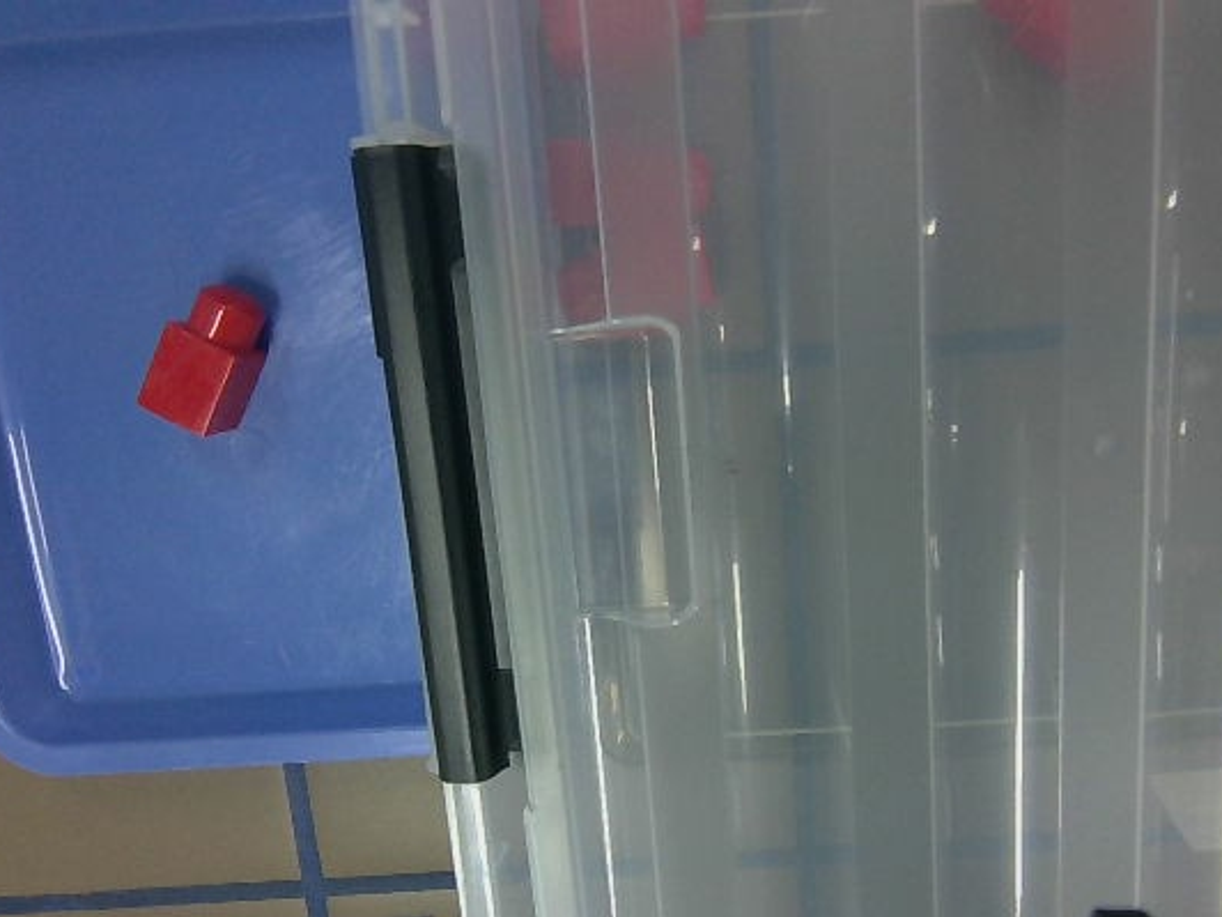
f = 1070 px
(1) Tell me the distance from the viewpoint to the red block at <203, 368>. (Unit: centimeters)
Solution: 42.4 cm.
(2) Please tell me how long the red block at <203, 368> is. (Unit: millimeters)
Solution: 61 mm.
